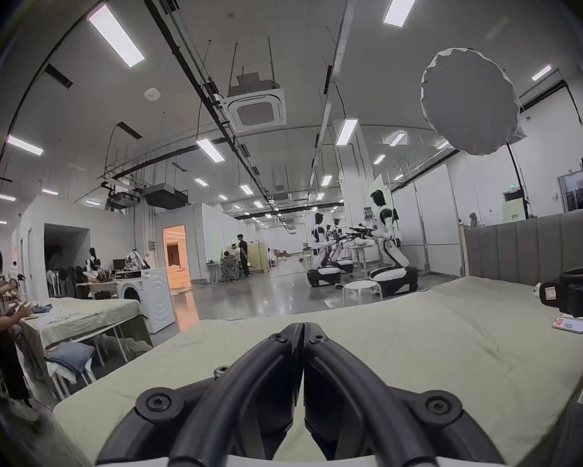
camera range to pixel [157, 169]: 267.0 inches
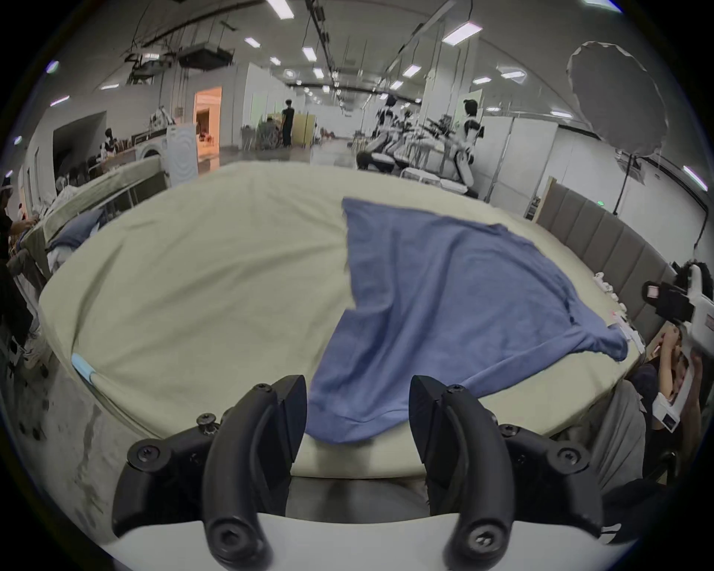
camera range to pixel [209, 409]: 4.5 inches
